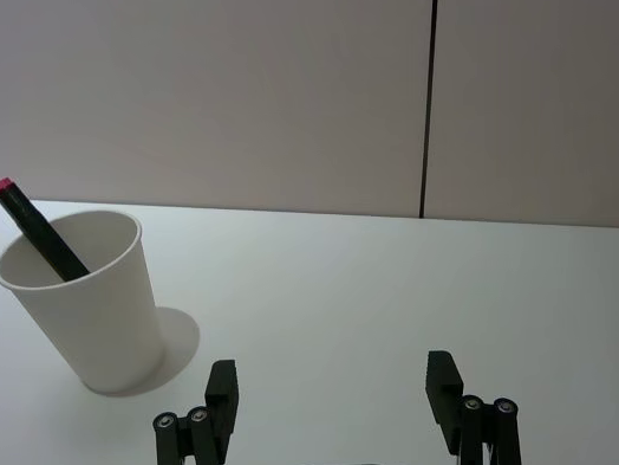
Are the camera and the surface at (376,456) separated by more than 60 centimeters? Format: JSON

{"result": false}

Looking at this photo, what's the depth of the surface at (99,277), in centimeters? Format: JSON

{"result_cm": 27.7}

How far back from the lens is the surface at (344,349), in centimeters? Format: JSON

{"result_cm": 36.2}

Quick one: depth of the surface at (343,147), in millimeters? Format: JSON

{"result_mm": 471}

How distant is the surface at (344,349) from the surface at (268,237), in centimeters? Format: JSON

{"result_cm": 17.1}

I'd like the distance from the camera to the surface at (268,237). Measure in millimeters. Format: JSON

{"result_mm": 492}

